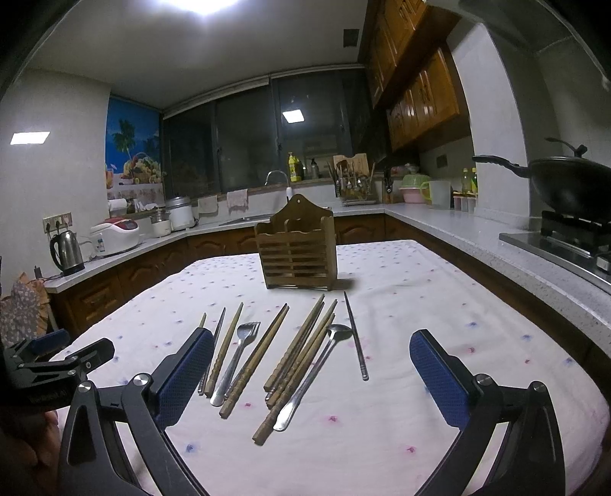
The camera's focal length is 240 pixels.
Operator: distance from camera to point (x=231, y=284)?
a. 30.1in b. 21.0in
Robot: b
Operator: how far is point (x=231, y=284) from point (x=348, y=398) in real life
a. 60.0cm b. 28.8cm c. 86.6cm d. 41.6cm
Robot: d
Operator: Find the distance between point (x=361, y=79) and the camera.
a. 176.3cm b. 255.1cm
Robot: a
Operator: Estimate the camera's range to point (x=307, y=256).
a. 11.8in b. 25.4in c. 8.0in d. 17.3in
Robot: d
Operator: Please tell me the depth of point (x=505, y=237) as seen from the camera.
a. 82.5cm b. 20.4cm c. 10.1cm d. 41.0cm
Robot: d
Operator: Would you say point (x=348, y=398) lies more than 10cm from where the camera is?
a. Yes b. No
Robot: a
